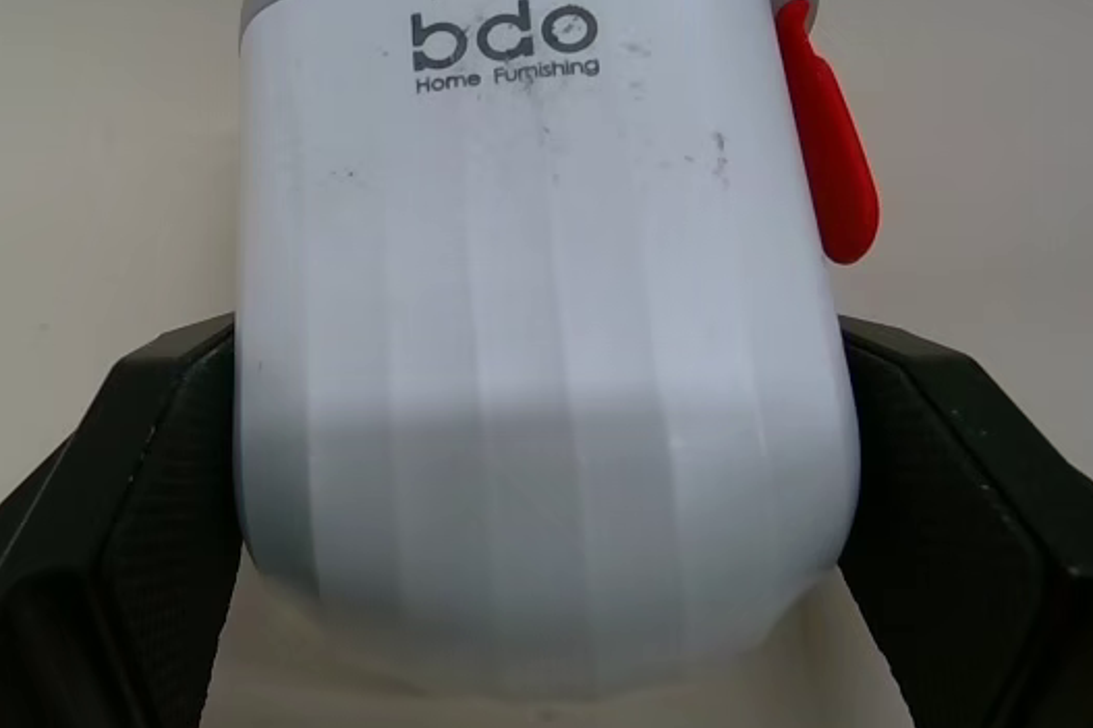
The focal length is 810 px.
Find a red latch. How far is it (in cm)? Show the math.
Pixel: (847, 198)
Edge pixels: (803, 1), (858, 258)
Apparent size = √((858 − 803)² + (258 − 1)²) = 263 px
Real size ≈ 3.2 cm
Depth = focal length × real size / apparent size = 810 × 3.2 / 263 = 9.9 cm
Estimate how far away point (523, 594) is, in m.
0.07
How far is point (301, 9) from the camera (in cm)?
8.9
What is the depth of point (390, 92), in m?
0.08
